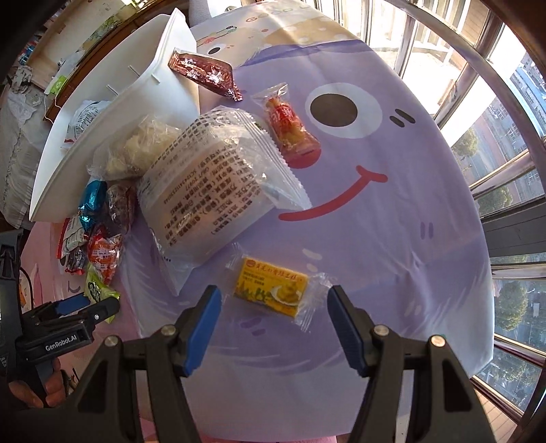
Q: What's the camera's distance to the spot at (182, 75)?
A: 5.1 in
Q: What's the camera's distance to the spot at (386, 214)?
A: 5.1 in
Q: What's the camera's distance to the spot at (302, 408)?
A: 4.9 in
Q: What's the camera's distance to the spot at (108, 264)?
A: 6.3 in
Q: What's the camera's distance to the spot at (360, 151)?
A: 5.5 in
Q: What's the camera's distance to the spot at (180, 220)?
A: 4.5 in
